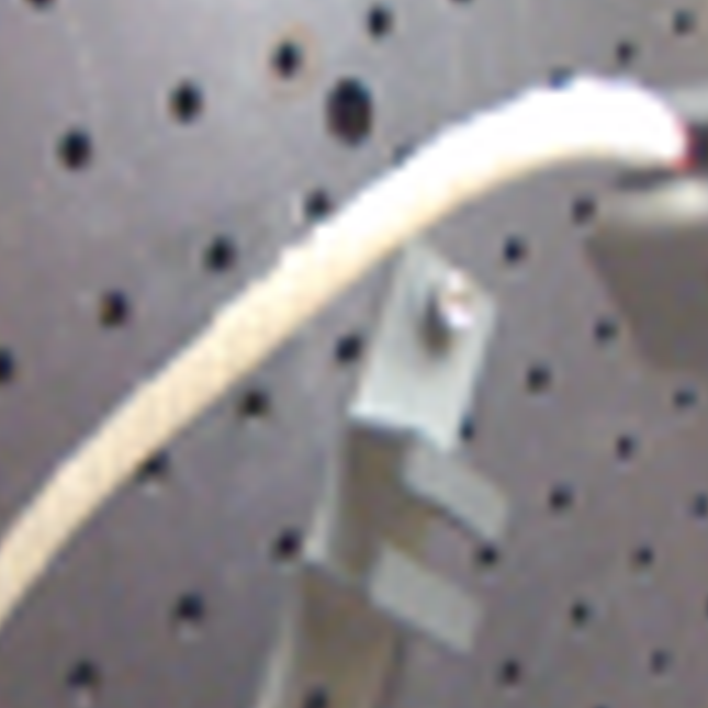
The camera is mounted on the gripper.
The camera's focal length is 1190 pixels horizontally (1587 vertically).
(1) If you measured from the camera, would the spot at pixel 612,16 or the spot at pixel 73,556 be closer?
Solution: spot at pixel 73,556
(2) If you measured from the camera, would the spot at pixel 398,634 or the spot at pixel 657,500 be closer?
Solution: spot at pixel 398,634
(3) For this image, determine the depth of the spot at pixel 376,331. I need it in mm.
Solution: 266
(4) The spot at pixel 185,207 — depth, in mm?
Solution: 242
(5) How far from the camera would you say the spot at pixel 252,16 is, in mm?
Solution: 248
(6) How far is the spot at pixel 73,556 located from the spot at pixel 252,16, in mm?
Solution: 93
